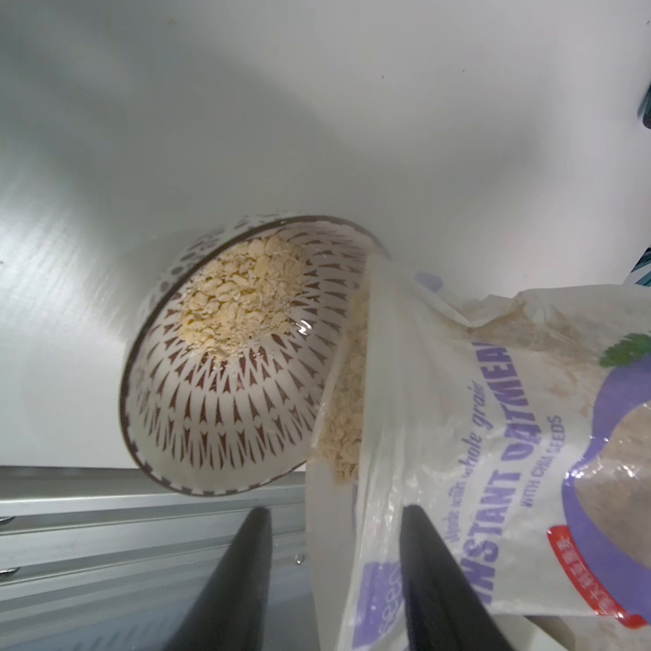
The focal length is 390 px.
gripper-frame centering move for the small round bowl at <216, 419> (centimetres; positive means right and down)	(-5.2, +3.5)
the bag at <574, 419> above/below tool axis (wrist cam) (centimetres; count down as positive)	-0.3
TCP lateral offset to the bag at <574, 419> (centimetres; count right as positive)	+7.4
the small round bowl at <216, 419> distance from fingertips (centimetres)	9.4
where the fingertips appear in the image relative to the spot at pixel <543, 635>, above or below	above
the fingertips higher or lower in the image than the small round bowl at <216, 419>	lower
